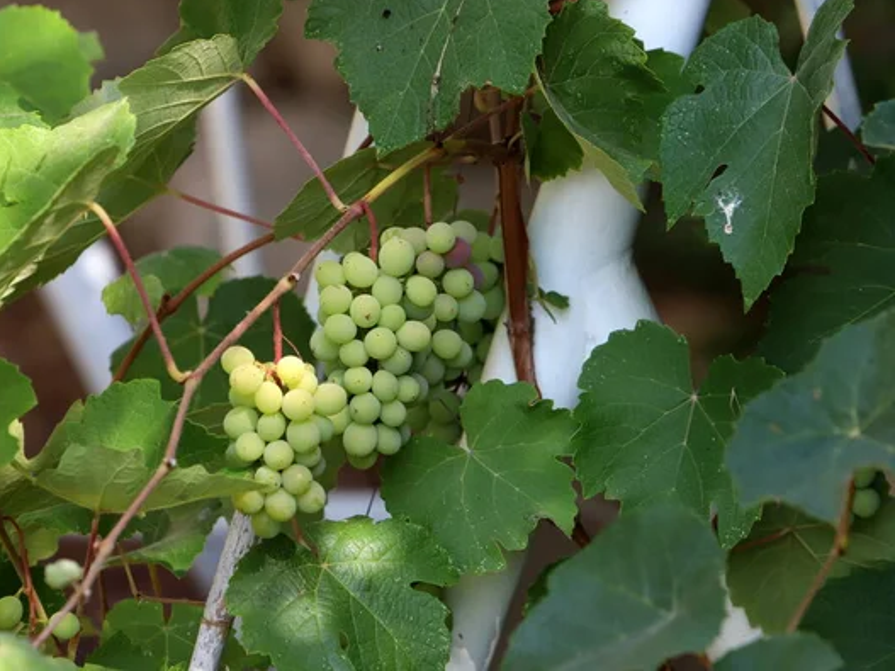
the dark green leaf located at (663, 425) depth	33 inches.
camera range to the bunch of green grapes located at (408, 332)	33 inches.
the vine stem located at (140, 291) depth from viewpoint	31 inches.
depth at the large grape leaf located at (16, 223)	31 inches.
distance camera to the spot at (34, 162)	32 inches.
